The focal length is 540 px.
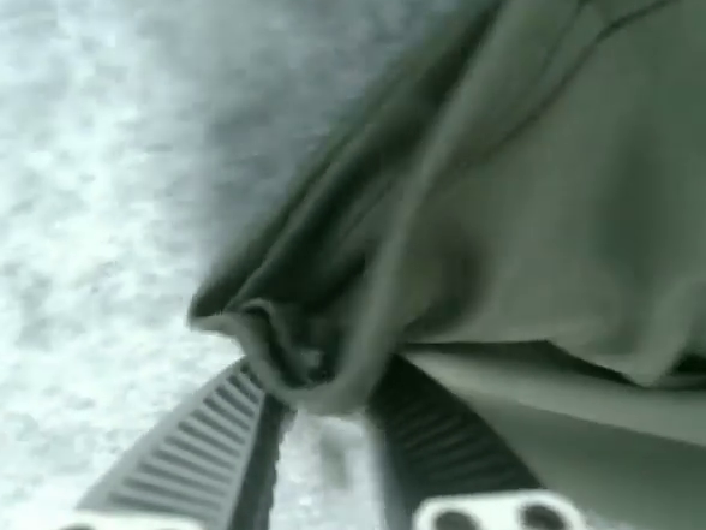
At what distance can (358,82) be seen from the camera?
0.323ft

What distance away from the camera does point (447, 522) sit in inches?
2.96

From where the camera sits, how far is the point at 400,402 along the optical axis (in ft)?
0.335

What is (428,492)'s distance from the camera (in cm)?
8.2

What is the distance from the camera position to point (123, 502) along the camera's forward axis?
0.078 m

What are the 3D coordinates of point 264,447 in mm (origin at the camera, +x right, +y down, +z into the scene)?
(-16, 32, 97)

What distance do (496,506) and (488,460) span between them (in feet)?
0.039

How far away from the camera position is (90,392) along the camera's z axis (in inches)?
5.26

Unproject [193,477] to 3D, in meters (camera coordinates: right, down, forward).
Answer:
(-0.024, 0.033, 0.084)

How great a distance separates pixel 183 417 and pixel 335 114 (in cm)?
6.1

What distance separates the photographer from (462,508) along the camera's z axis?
0.249ft

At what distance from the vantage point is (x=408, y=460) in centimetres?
8.8

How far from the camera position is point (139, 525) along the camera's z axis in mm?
73

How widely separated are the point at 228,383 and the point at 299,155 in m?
0.046

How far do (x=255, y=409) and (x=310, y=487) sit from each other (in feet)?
0.242

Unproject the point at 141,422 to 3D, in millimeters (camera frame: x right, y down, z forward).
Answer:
(-55, 41, 142)

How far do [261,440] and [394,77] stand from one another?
0.224 ft
